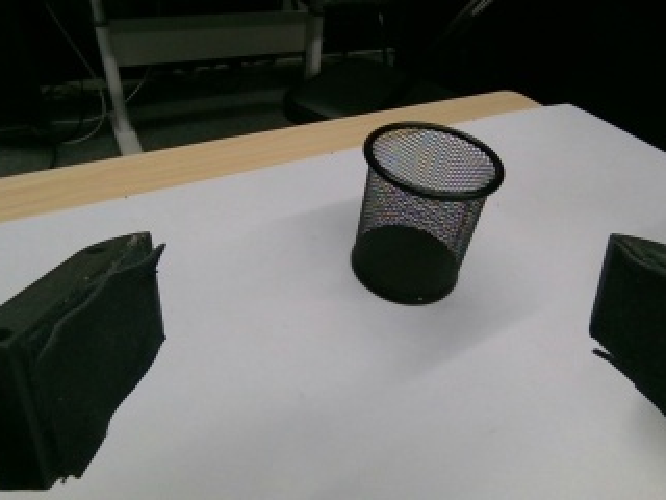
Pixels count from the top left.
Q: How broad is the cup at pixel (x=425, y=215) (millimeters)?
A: I'd put it at 75 millimeters.
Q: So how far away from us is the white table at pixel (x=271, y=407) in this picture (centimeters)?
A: 25.3 centimeters from the camera.
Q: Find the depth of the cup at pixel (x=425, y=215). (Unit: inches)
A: Around 10.6 inches.
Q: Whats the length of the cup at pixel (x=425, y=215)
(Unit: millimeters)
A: Roughly 126 millimeters at its longest.
